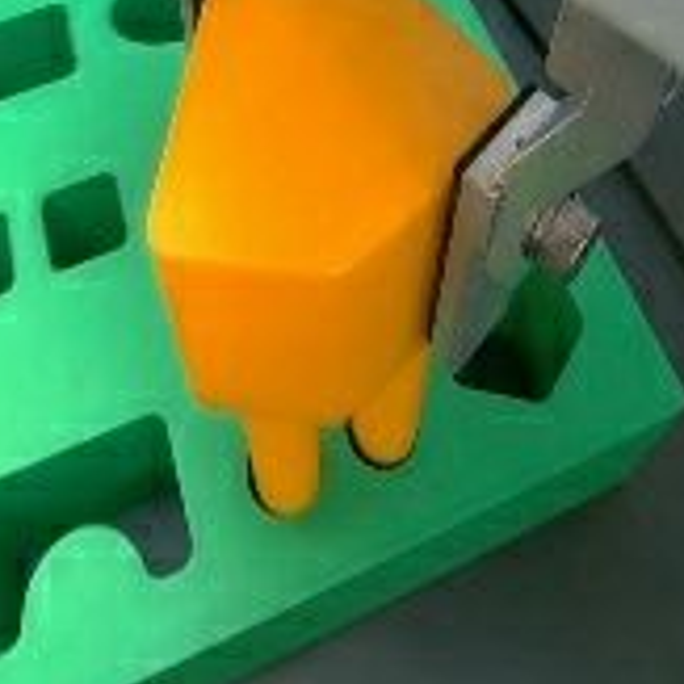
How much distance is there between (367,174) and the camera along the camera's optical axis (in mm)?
118

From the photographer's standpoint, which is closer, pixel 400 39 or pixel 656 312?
pixel 400 39

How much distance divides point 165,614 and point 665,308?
222mm

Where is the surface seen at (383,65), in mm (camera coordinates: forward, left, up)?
(129, -8, 41)

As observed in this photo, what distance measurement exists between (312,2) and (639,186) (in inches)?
8.65

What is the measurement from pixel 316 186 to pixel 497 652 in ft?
0.525

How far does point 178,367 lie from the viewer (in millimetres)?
205

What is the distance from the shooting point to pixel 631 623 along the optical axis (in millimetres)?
233

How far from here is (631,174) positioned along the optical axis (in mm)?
306

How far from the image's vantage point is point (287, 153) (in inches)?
4.63

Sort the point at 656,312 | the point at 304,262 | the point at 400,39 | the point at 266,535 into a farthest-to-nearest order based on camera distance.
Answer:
the point at 656,312 > the point at 266,535 > the point at 400,39 > the point at 304,262

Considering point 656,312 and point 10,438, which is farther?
point 656,312

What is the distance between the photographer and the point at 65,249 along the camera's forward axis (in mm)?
244

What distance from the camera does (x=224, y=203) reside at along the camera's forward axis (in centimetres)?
11.3

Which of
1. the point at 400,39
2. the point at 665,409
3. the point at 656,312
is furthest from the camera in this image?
the point at 656,312

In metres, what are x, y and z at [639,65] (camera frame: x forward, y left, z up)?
(0.092, -0.041, 0.029)

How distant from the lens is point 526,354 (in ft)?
0.852

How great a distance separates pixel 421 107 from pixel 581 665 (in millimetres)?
167

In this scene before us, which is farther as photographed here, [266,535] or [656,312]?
[656,312]

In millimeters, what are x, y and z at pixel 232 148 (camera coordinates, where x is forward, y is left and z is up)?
(117, 20, 26)

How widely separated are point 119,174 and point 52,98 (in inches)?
1.64

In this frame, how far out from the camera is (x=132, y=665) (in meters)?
0.173
